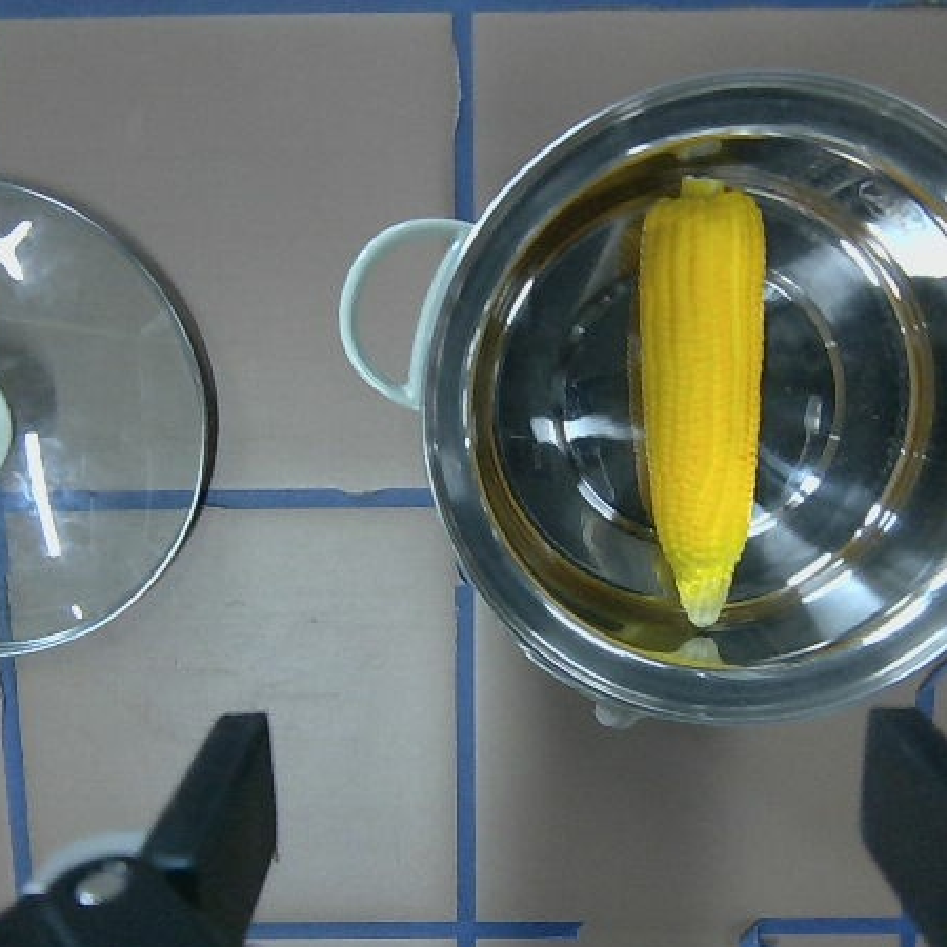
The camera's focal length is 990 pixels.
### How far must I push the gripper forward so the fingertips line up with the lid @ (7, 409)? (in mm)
About 310mm along the axis.

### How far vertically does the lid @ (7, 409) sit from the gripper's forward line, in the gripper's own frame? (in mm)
You need 18mm up.

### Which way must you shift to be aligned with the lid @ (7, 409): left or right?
Easy: left.

